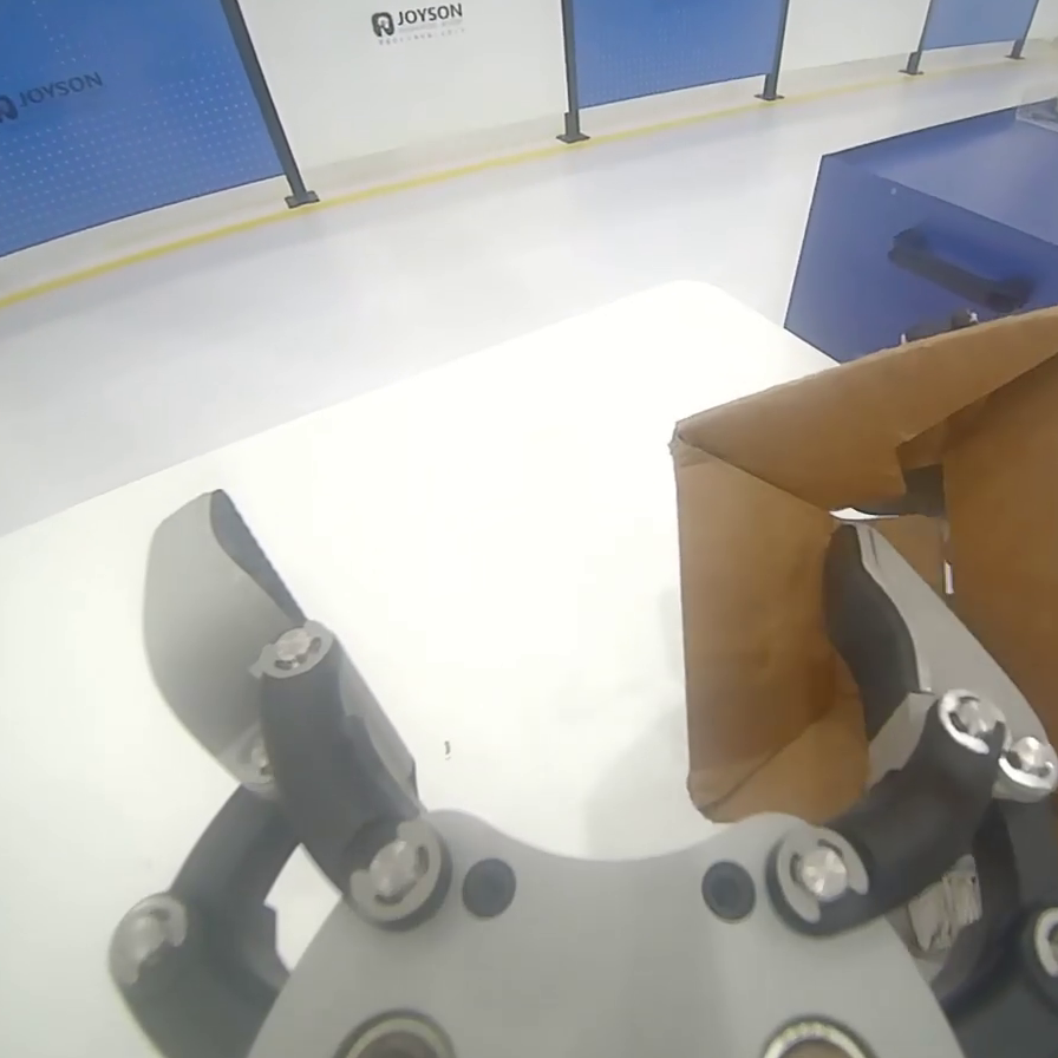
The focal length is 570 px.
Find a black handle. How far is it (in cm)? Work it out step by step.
Pixel: (909, 249)
Edge pixels: (892, 242), (1027, 303)
Size in the image = √((1027 − 892)² + (303 − 242)²) = 148 px
True size ≈ 14.3 cm
Distance = focal length × true size / size in the image = 570 × 14.3 / 148 = 55.1 cm
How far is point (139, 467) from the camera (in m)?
1.54
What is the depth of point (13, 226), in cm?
211.9
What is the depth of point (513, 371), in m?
0.61
